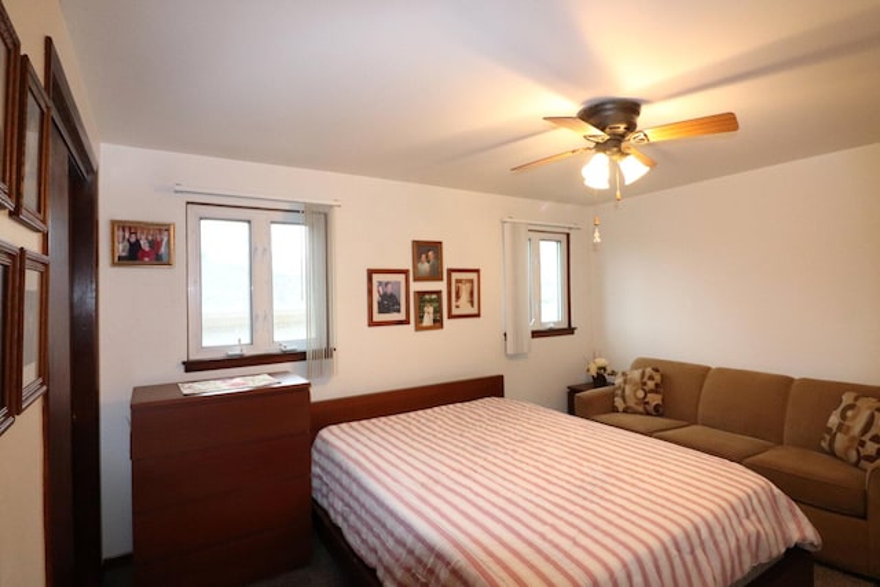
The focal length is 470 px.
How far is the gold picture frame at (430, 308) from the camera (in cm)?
381.1
